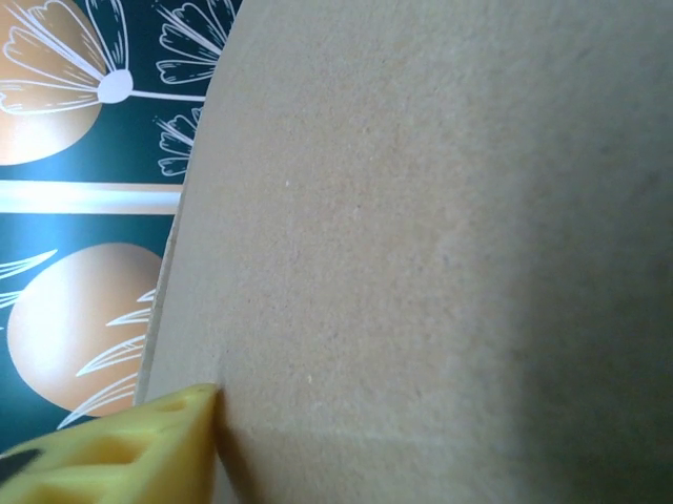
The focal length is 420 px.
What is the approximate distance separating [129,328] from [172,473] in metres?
0.568

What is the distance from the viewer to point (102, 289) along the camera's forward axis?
561 mm

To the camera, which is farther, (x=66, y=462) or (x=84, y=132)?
(x=84, y=132)

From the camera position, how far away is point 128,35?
1.932ft

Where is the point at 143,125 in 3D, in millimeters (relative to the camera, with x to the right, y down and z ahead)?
(-271, -183, 587)

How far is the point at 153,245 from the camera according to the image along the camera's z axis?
580mm

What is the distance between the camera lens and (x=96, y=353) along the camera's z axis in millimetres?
554

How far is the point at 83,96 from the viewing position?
1.869ft

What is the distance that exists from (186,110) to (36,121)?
19.4 cm

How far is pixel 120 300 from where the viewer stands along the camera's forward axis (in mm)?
565

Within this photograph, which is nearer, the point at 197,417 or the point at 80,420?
the point at 197,417

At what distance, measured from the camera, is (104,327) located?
559 millimetres

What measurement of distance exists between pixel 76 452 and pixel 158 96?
24.69 inches

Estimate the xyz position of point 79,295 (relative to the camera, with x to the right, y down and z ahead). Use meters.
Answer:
(-0.342, 0.055, 0.553)

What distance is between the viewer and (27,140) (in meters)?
0.549

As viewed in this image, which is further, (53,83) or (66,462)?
(53,83)

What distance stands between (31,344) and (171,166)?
29.9 cm
